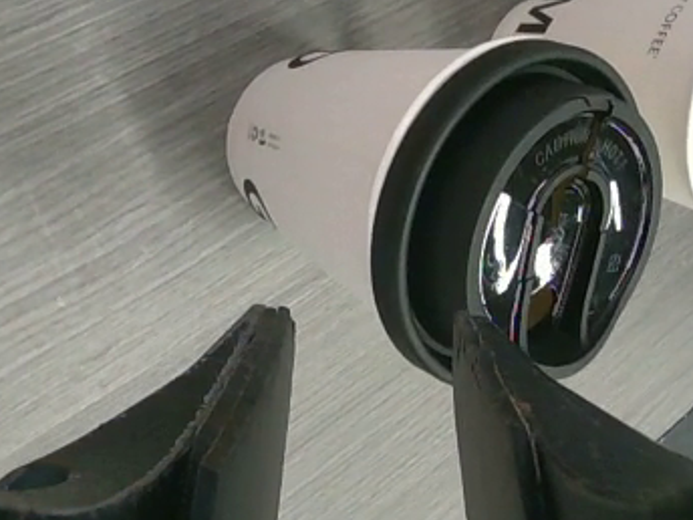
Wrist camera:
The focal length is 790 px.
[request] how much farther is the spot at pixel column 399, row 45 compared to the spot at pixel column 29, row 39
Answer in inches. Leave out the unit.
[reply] 2.7
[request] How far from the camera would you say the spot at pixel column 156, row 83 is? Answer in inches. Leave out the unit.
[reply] 9.9
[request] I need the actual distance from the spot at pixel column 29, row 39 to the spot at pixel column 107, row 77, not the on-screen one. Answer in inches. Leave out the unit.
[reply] 1.0
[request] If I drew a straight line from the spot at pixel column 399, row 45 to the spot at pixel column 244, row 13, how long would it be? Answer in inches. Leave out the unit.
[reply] 2.5
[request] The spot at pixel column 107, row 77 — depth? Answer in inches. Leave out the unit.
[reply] 9.6
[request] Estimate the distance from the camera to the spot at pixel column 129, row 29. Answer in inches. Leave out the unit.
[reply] 9.5
